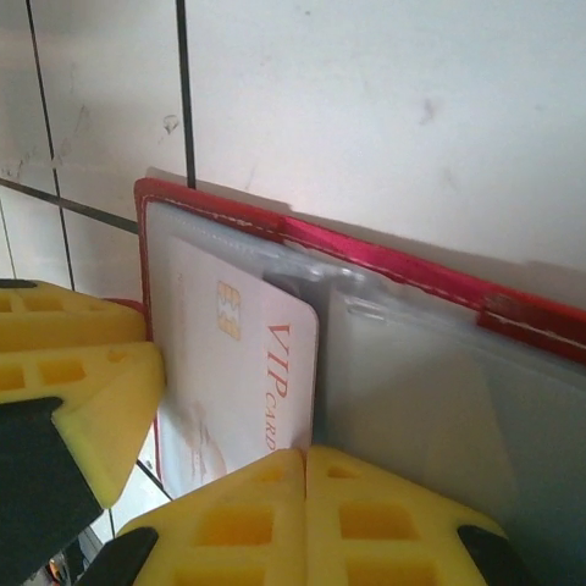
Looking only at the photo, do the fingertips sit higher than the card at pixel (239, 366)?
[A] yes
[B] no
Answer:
B
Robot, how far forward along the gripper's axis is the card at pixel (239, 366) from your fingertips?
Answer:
23 mm
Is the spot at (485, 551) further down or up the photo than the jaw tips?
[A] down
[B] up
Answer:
A
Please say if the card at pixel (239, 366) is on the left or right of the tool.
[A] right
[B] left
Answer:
B
